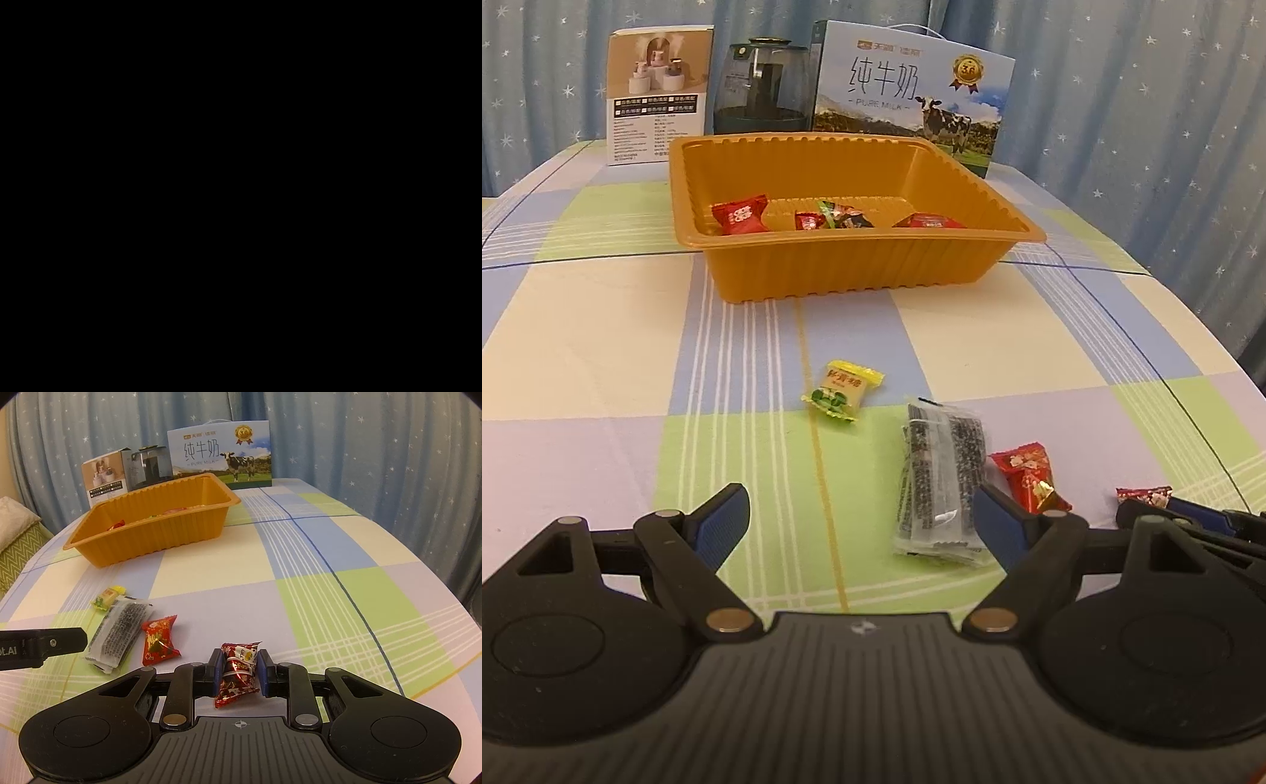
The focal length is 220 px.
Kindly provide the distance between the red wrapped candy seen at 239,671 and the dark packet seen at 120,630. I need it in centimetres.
12 cm
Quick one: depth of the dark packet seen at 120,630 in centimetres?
18 cm
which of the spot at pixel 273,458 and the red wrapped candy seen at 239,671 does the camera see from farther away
the spot at pixel 273,458
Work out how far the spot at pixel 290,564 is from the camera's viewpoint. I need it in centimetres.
27 cm
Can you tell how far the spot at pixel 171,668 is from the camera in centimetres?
17 cm
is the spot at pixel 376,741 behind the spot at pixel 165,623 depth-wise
no
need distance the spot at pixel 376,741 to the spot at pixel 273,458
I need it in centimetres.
84 cm
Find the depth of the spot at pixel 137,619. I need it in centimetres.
19 cm
